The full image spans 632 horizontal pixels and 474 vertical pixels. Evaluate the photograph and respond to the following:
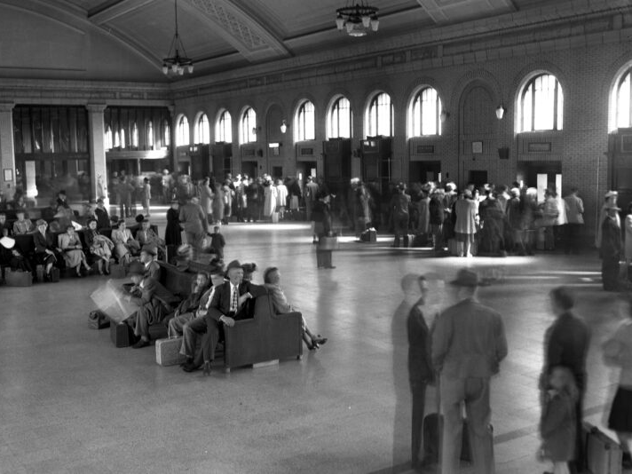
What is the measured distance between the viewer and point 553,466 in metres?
4.36

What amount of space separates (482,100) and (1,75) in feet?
71.6

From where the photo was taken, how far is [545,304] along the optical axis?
10603mm

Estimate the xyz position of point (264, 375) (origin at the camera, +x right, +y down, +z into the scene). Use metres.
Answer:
(-0.56, 1.50, 7.81)

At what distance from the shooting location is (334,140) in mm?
24925

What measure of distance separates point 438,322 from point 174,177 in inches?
1204

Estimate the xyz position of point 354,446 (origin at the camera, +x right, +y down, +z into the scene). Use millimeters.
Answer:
(306, 1658, 5746)

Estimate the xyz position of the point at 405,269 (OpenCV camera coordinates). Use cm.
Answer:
(173, 63, 1409)

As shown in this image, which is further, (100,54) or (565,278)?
(100,54)

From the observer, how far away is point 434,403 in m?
5.67

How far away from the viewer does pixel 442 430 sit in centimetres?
451

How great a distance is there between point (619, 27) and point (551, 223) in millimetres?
4506

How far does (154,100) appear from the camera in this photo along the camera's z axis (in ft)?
116

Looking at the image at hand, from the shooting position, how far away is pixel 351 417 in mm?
6403

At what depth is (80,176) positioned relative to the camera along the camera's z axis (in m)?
33.4

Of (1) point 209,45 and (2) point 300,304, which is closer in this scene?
(2) point 300,304

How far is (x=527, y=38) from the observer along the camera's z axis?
59.5ft

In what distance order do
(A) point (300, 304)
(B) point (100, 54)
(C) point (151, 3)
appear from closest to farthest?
1. (A) point (300, 304)
2. (C) point (151, 3)
3. (B) point (100, 54)

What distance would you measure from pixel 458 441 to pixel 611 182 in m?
13.3

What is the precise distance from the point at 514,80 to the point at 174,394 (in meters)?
14.2

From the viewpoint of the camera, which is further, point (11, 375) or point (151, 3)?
point (151, 3)

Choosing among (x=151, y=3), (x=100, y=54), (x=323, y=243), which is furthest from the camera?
(x=100, y=54)

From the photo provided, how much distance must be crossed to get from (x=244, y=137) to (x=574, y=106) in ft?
55.5
